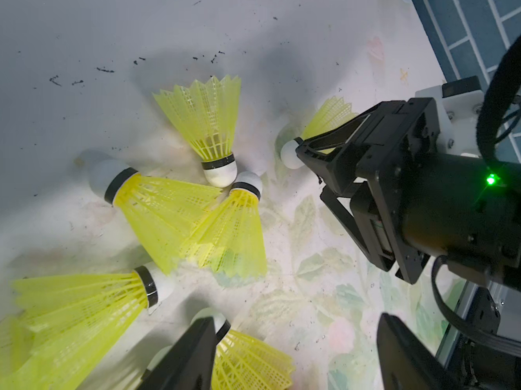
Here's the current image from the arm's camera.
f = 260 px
(1) How far the fingers are from the shuttlecock at (200, 108) (centimetres)?
Solution: About 14.3cm.
